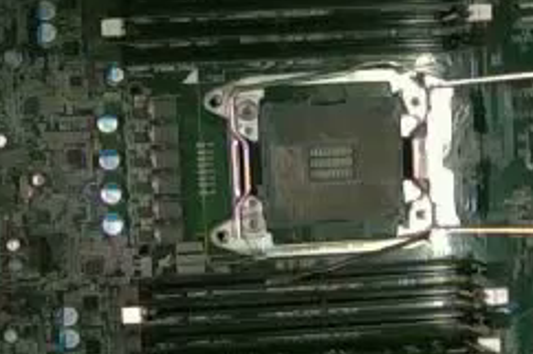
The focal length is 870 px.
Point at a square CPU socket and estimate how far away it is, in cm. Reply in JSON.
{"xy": [331, 139], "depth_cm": 36.0}
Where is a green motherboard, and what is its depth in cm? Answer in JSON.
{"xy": [316, 205], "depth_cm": 36.0}
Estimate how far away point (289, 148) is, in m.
0.36
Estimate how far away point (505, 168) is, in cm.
36.4
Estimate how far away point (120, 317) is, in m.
0.36
